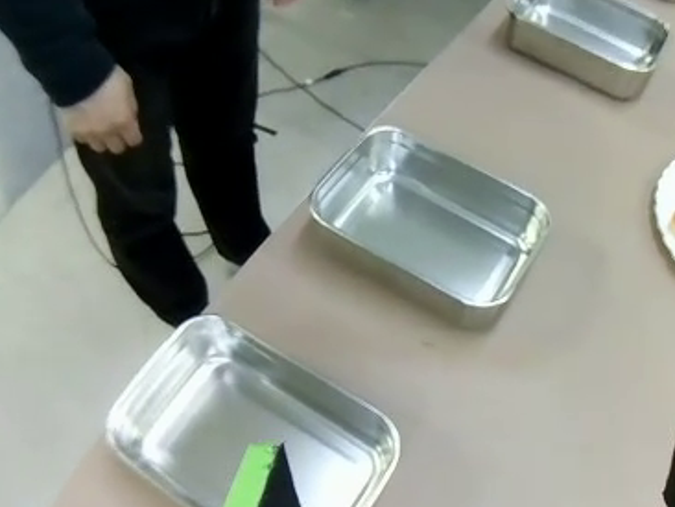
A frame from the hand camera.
Depth difference? the surface at (279, 122) vs. the surface at (548, 465).
A) 2429 mm
B) 1404 mm
C) 4201 mm
Answer:
B
The surface at (17, 83): more than 3200 mm from the lens or not?
A) Yes
B) No
Answer:
B
distance from camera to the surface at (168, 373)?
A) 135 mm
B) 486 mm
C) 923 mm
D) 256 mm
Answer:
B
Find the distance between the surface at (644, 205) and the camera.
A) 618 mm
B) 298 mm
C) 1279 mm
D) 2646 mm
Answer:
A
Could you check which is nearer to the camera, the surface at (519, 141) or the surface at (414, 69)?
A) the surface at (519, 141)
B) the surface at (414, 69)
Answer:
A
